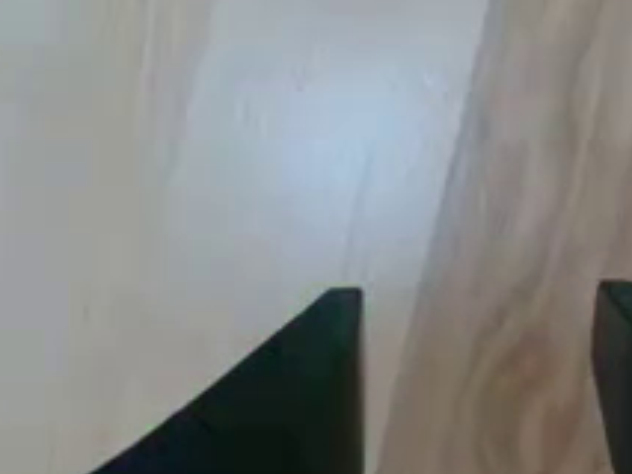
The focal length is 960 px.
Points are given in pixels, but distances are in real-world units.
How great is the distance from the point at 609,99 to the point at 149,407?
8.5 centimetres

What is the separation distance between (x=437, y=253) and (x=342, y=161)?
2.0cm

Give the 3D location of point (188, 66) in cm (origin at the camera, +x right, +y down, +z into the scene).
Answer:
(-2.0, -2.8, 15.4)

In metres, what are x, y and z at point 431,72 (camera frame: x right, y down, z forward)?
(0.017, -0.025, 0.142)

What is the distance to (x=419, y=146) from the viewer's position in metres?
0.142

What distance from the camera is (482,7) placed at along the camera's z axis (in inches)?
5.48

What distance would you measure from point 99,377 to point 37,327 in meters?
0.014

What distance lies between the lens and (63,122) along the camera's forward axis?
161 mm

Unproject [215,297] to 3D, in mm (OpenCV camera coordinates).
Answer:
(-15, 9, 153)

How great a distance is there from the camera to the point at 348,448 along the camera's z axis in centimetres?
9.0

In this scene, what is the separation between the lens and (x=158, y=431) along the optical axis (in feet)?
0.238

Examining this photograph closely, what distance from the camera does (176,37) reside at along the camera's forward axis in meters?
0.155

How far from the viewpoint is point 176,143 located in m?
0.155

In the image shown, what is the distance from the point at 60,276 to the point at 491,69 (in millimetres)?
77

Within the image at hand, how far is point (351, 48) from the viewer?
0.145 meters

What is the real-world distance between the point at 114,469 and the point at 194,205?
89mm

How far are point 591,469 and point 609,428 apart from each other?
4.0 centimetres

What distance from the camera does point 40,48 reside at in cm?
16.2
